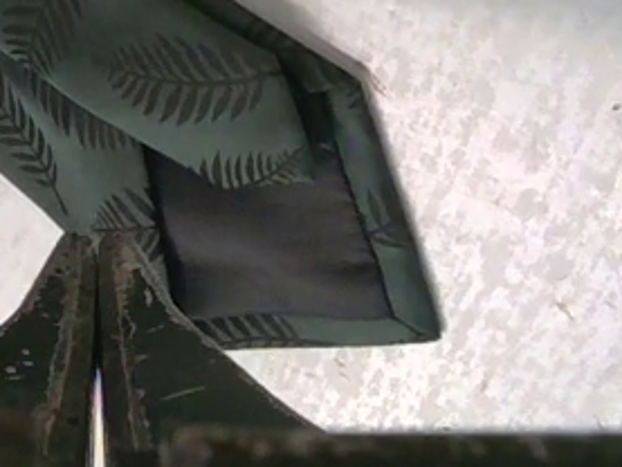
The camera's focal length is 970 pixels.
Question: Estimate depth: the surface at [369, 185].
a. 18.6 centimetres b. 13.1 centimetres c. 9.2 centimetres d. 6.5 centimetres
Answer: a. 18.6 centimetres

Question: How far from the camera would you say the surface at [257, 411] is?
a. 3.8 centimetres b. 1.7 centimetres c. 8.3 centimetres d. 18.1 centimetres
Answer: c. 8.3 centimetres

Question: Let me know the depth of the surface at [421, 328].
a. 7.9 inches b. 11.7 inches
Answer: a. 7.9 inches

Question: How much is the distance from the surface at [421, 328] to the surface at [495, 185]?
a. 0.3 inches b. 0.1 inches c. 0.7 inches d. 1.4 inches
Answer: d. 1.4 inches

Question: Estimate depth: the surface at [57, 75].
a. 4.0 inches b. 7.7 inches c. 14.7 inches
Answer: b. 7.7 inches

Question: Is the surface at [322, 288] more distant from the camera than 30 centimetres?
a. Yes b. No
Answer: b. No

